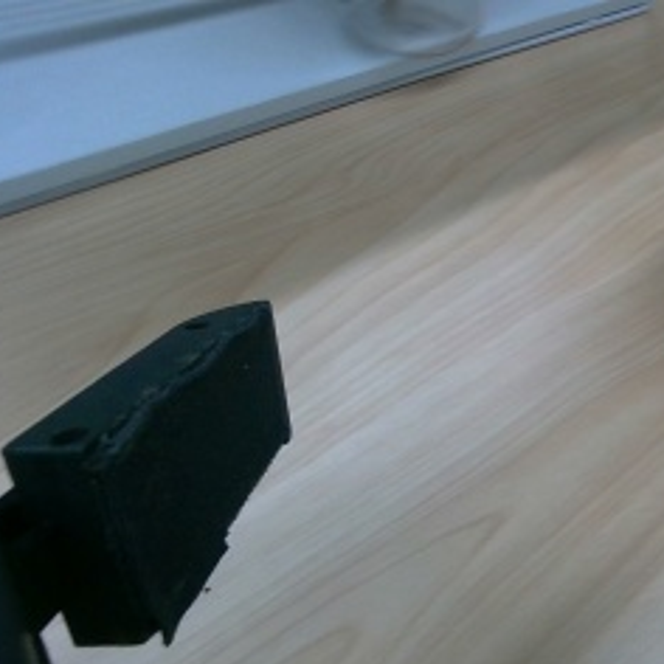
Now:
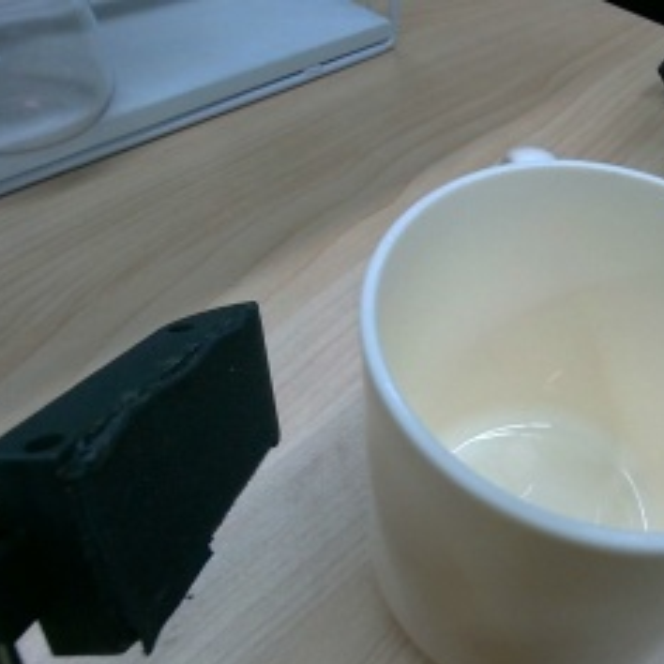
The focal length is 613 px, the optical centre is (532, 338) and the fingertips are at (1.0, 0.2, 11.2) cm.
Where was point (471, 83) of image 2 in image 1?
out of view
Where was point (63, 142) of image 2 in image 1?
[448, 52]
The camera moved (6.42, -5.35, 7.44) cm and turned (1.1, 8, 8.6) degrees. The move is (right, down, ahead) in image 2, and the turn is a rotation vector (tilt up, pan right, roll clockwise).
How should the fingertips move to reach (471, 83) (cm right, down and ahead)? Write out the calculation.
Same point in image 1: out of view, so can't triangulate
Estimated depth ≈ 32.8 cm
Right of the camera = (x − centre x) × depth / focal length = (471 − 532) × 32.8 / 613 = -3.3 cm
Down from the camera = (y − centre y) × depth / focal length = (83 − 338) × 32.8 / 613 = -13.6 cm
Offset = (right, down, depth) − fingertips = (-3.3, -13.6, 32.8) − (1.0, 0.2, 11.2) = (-4.3, -13.8, 21.6) cm
Would closing now pinch that exact spot? no
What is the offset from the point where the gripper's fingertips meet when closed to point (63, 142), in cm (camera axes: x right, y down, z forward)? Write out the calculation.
Same point in image 1: (448, 52)
Lens distortion: small
Corrected for the turn = (448, 52) rotated by (-1.1, -8, -8.6) degrees = (317, 79)
Parallax in x = 317 − 63 = 254 px
Pixels from centre = 317 − 532 = -215 px
Depth = (focal length × move right − pixels from centre × move ahead) / parallax = (613 × 6.42 − (-215) × 7.44) / 254 = (3935.46 − (-1599.6)) / 254 = 5535.06 / 254 = 21.8 cm
Right of the camera ≈ -16.9 cm
Down from the camera ≈ -7.1 cm
Offset = (right, down, depth) − fingertips = (-16.9, -7.1, 21.8) − (1.0, 0.2, 11.2) = (-17.9, -7.3, 10.6) cm
Would closing now pinch that exact spot? no
